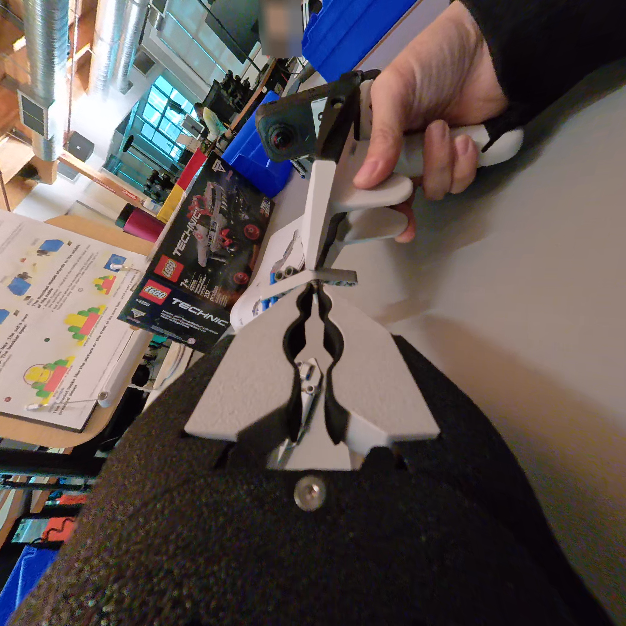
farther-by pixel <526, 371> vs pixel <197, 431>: 6.7 centimetres
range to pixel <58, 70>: 350.1 centimetres
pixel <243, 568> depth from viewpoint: 4.1 centimetres
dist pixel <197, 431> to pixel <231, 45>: 658.6 centimetres
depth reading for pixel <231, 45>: 453.3 centimetres
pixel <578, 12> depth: 13.2 centimetres
